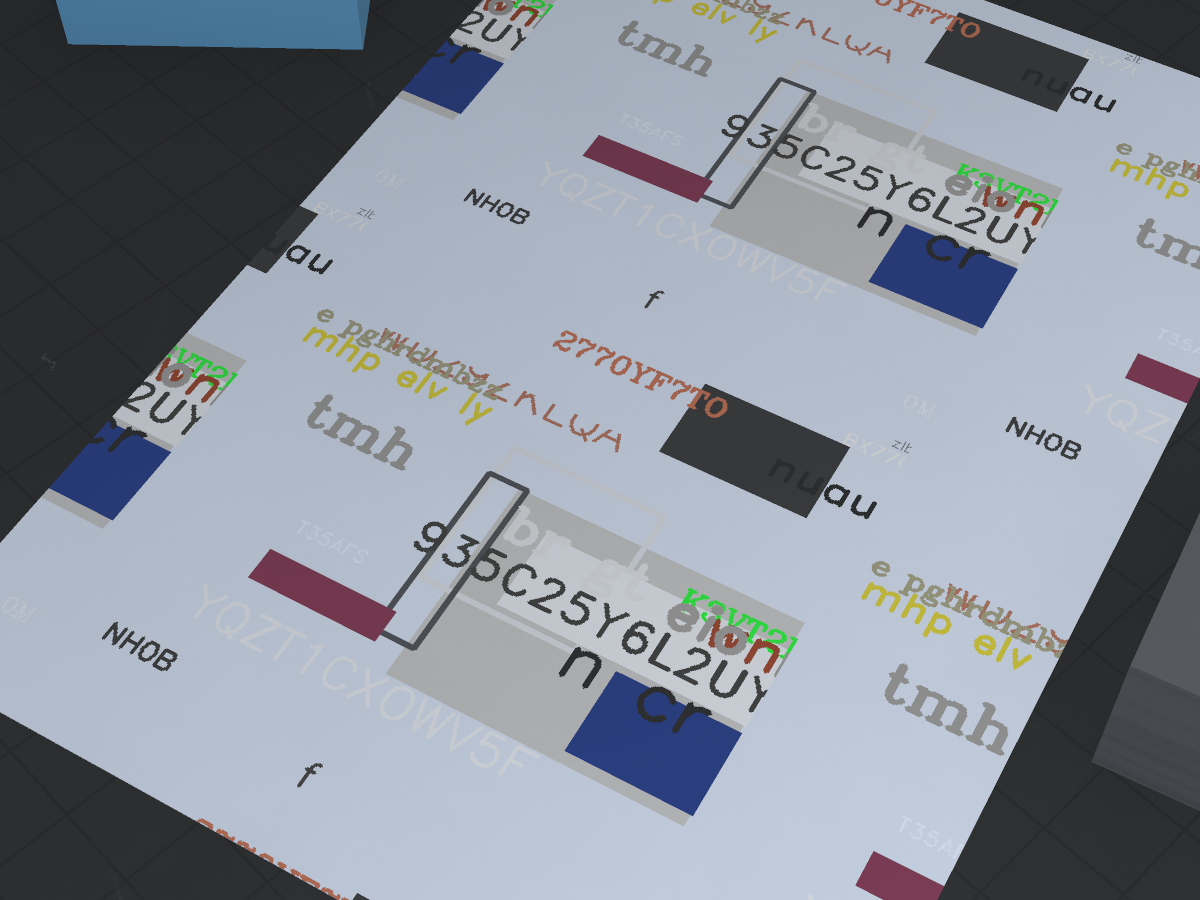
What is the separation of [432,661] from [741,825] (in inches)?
2.87

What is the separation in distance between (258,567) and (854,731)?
0.13 meters

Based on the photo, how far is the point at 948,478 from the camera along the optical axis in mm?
453

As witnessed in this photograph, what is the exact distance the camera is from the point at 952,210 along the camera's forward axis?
0.50 m

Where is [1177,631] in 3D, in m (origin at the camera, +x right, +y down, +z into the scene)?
(0.109, 0.034, 0.386)

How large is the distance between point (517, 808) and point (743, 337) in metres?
0.13

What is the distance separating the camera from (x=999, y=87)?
1.725 feet

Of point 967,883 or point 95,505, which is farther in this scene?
point 95,505

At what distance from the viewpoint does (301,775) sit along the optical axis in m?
0.41

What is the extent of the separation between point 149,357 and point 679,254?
0.417ft

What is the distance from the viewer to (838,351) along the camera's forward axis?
47.5 cm

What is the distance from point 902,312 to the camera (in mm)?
481

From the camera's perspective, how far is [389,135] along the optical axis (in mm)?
516

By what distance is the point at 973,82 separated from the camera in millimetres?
527

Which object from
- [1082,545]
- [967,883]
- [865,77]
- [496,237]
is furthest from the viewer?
[865,77]

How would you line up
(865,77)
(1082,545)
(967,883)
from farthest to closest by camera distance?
(865,77) → (1082,545) → (967,883)

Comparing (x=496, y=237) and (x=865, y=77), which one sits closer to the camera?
(x=496, y=237)

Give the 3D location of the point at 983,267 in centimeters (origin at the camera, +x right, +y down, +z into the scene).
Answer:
(9.1, -4.4, 49.0)

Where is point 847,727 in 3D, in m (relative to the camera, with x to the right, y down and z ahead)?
(0.050, 0.056, 0.417)

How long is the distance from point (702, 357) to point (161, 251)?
13.3cm

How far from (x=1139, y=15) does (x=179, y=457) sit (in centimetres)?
27.7

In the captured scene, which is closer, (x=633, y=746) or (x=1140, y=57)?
(x=633, y=746)

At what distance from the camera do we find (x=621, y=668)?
425 mm
